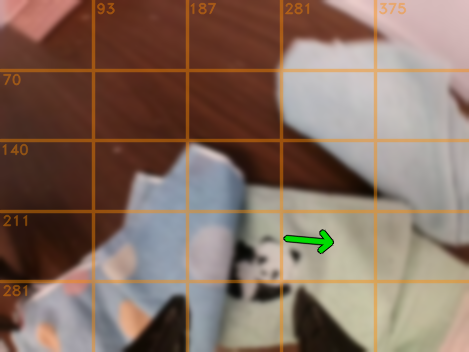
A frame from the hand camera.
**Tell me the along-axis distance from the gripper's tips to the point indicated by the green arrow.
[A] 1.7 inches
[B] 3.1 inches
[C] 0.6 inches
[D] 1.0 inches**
B

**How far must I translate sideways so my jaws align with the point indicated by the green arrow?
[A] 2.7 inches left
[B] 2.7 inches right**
B

